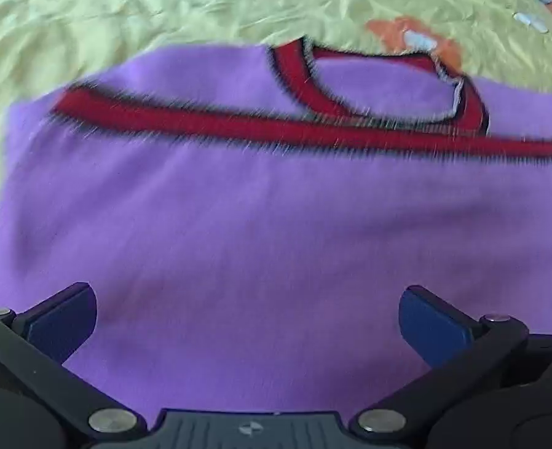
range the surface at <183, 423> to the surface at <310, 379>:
4.0 inches
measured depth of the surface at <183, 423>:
2.5 inches
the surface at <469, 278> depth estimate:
7.7 inches
